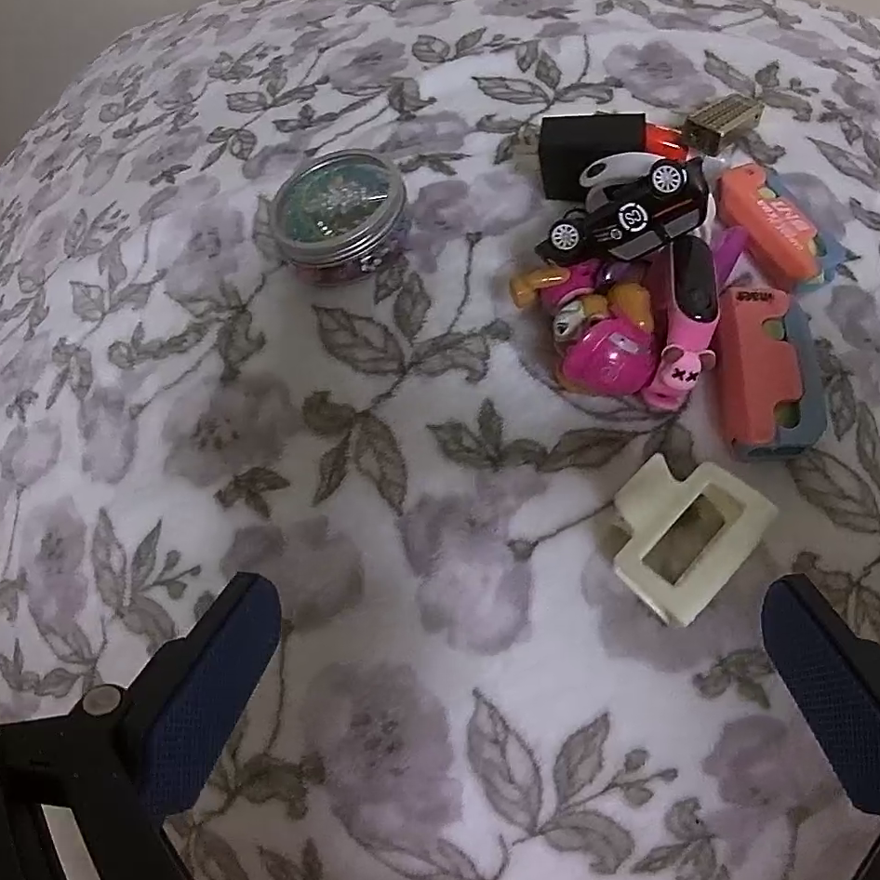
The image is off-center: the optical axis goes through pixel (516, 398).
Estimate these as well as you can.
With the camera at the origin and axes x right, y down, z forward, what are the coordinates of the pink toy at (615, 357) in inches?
1.3, -0.8, 7.8
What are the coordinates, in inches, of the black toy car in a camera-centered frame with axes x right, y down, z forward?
2.0, -2.9, 7.5
